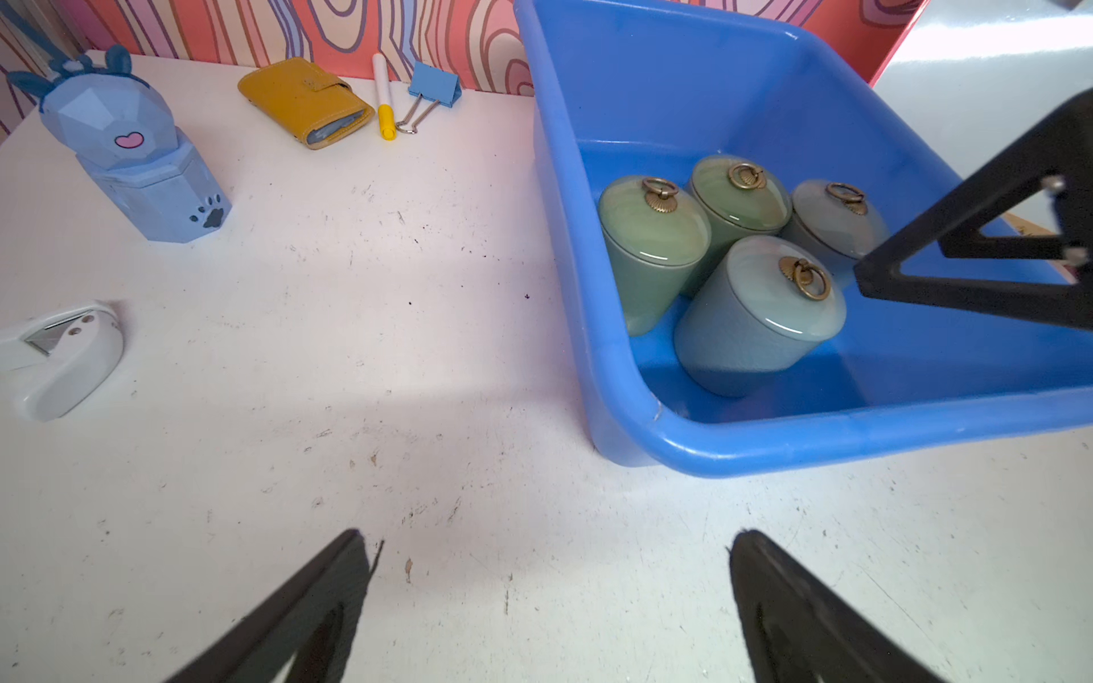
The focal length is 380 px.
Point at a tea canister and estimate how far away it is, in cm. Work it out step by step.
Pixel: (768, 309)
Endpoints: (718, 265), (788, 367)
Apparent size = sqrt((788 - 718)^2 + (367 - 265)^2) = 124 px
True size ≈ 7.6 cm
Distance = focal length * true size / apparent size = 380 * 7.6 / 124 = 23.3 cm
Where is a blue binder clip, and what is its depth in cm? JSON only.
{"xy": [434, 83], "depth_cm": 42.5}
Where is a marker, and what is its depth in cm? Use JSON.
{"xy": [385, 110], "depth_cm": 38.5}
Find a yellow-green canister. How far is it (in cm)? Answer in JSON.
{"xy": [742, 195], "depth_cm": 27.7}
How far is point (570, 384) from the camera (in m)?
0.282
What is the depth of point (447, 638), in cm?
19.7
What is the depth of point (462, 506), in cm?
22.9
